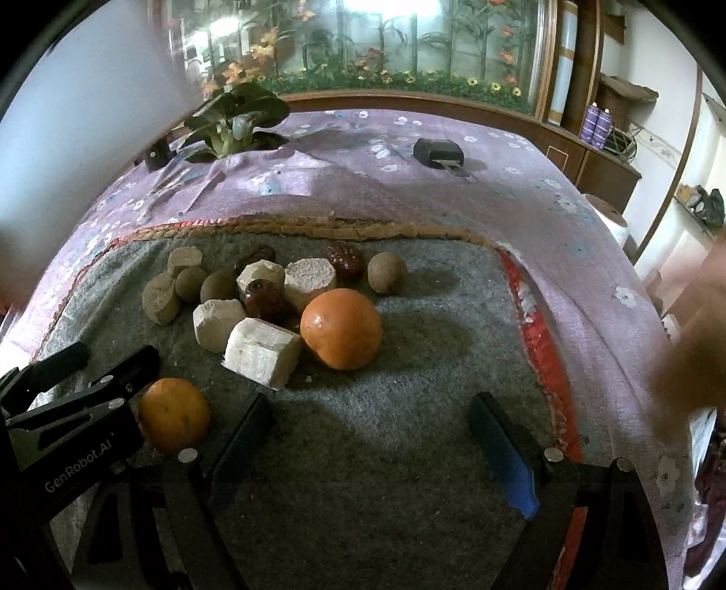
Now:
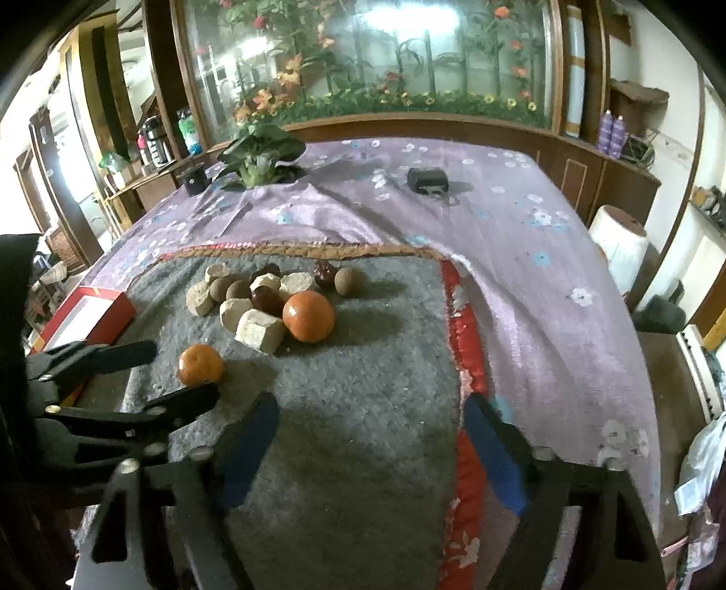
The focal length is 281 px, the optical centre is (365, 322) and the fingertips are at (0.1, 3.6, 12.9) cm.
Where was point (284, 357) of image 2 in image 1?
[304, 391]
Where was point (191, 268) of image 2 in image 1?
[149, 255]
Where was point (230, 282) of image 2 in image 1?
[205, 273]
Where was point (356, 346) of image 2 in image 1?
[415, 370]
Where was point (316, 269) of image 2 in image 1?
[335, 254]
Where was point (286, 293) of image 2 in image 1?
[296, 290]
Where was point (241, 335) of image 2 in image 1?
[234, 362]
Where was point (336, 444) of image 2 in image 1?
[414, 520]
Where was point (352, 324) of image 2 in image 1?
[399, 336]
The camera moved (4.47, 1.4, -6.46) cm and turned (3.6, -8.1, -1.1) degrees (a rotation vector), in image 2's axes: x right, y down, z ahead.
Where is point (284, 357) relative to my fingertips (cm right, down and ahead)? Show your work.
In image 1: (304, 391)
Lens distortion: small
Without the rotation = (304, 391) rotated by (-3.6, 8.1, 1.1) degrees = (342, 408)
Parallax in x = 342 − 284 = 58 px
Pixels from centre = 342 − 365 = -23 px
Depth = (focal length × move right − pixels from centre × move ahead) ÷ parallax = (281 × 4.47 − (-23) × (-6.46)) ÷ 58 = (1256.07 − 148.58) ÷ 58 = 1107.49 ÷ 58 = 19.1 cm
Right of the camera ≈ -5.7 cm
Down from the camera ≈ 2.4 cm
From the fingertips = (right, down, depth) − fingertips = (-5.7, 2.4, 19.1) − (0.1, 3.6, 12.9) = (-5.8, -1.2, 6.2) cm
Between the fingers? no
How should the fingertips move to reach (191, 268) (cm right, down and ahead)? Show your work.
In image 1: (149, 255)
Lens distortion: too large to triangulate
Estimated depth ≈ 26.4 cm
Right of the camera ≈ -19.4 cm
Down from the camera ≈ -6.0 cm
From the fingertips = (right, down, depth) − fingertips = (-19.4, -6.0, 26.4) − (0.1, 3.6, 12.9) = (-19.5, -9.6, 13.5) cm
Between the fingers? no
